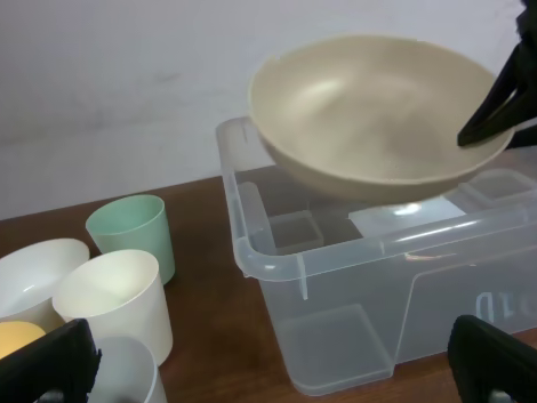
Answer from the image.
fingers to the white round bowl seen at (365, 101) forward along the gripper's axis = 282 mm
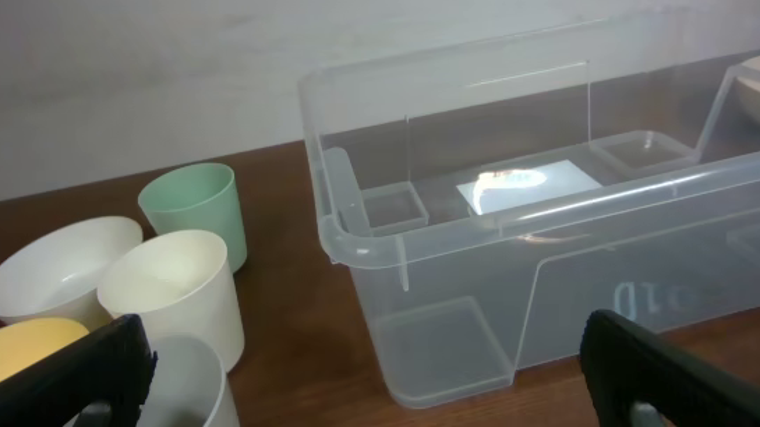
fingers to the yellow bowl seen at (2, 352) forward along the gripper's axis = 145 mm
